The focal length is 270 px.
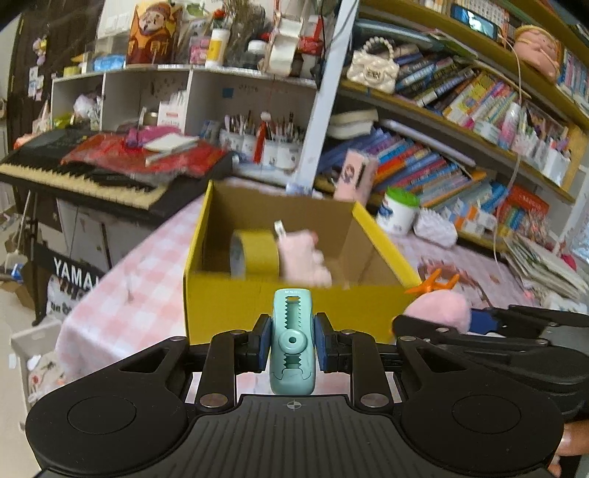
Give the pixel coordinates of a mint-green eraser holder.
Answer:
(292, 338)

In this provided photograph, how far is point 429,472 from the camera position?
35 millimetres

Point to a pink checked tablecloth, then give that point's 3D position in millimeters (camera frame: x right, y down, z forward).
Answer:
(140, 290), at (-205, 49, 321)

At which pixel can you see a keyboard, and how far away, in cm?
(91, 176), 48.8 cm

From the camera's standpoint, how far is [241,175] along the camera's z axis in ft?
2.54

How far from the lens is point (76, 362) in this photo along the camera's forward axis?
0.28m

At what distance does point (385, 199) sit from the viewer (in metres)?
0.63

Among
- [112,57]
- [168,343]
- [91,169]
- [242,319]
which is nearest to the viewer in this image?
[168,343]

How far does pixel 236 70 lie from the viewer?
24.65 inches

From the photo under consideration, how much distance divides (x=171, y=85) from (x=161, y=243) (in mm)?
844

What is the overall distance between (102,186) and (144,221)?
16.5 cm

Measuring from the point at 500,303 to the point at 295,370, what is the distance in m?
0.61

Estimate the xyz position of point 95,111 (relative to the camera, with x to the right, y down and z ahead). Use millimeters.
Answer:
(-786, -561, 757)

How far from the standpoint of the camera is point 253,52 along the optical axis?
647mm

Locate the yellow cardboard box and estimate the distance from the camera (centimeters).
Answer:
(245, 305), 23.2 centimeters

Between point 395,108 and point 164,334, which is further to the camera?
point 395,108

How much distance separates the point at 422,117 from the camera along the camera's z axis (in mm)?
651

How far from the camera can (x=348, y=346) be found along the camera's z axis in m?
0.10

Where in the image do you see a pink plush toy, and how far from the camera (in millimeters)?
[302,257], 354 millimeters

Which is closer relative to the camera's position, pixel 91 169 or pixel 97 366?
pixel 97 366

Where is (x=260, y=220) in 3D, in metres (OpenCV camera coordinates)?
(-0.053, -0.052, 0.419)

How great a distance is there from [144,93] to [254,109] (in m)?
0.51
